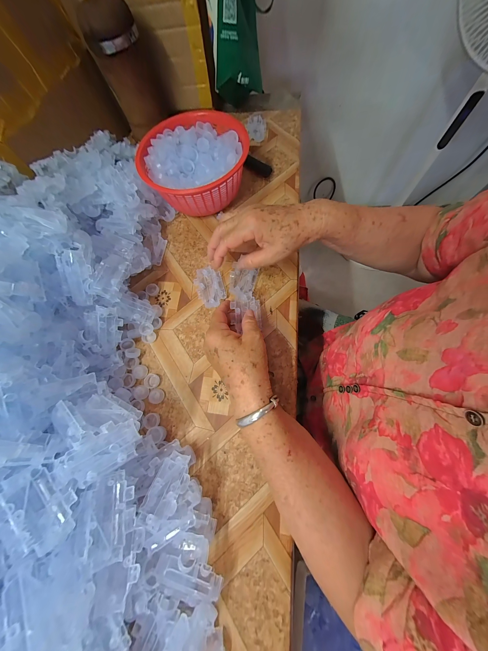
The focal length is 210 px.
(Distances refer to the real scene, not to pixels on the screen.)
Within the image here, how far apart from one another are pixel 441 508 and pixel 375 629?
11.5cm

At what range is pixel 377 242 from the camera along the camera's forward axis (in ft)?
0.960

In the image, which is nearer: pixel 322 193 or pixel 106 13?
pixel 106 13

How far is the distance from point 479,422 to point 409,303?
0.148 metres

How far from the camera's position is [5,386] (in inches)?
7.45

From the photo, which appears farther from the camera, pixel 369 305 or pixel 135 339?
pixel 369 305

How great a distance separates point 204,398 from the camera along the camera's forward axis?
29.7 centimetres

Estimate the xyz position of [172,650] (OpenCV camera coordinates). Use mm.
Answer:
(-67, 303, 193)

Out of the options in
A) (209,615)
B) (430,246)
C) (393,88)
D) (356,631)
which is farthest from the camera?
(393,88)

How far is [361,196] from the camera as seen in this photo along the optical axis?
1.279 m

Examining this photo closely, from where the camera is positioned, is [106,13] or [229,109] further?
[229,109]

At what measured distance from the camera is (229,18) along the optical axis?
37.1 cm

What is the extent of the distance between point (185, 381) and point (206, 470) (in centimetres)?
11.8

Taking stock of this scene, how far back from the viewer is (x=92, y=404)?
9.45 inches

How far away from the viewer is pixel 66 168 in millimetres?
356

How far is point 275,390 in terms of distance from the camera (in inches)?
11.37

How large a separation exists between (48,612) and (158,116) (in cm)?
75.2

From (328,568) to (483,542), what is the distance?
0.127m

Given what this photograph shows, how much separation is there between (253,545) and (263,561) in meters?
0.018

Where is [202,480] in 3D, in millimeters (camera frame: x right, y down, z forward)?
(-53, 198, 266)

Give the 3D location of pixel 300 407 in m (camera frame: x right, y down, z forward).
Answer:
(0.132, 0.193, 0.487)

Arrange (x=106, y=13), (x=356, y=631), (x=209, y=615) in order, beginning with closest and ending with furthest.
1. (x=356, y=631)
2. (x=209, y=615)
3. (x=106, y=13)

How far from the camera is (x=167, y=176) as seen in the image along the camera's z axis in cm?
35.8
